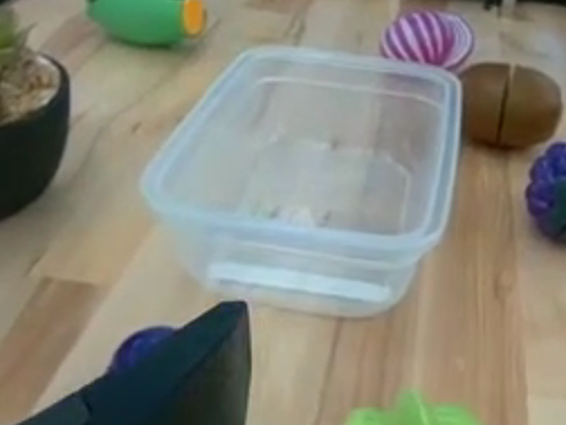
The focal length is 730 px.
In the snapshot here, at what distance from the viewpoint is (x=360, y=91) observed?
1.339 ft

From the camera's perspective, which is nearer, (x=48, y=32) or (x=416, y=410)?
(x=416, y=410)

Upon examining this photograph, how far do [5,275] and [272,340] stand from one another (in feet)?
0.402

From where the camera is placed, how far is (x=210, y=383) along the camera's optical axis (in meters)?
0.087

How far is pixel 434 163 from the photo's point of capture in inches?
12.65

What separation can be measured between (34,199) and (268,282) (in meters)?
0.132

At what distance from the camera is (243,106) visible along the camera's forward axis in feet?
1.298

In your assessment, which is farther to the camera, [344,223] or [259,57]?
[259,57]

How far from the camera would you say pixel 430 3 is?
65.1 centimetres

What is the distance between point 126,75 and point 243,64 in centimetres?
14.0

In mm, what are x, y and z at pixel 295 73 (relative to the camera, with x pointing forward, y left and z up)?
(411, -8, 78)

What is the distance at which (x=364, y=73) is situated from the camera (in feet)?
1.317

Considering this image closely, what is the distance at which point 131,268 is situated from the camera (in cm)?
33.4

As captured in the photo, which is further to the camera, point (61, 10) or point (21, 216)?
point (61, 10)

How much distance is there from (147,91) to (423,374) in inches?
11.28

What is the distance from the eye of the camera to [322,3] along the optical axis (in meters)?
0.641

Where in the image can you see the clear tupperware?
[299, 176]

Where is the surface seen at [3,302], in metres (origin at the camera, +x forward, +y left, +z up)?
(0.314, 0.115, -0.037)
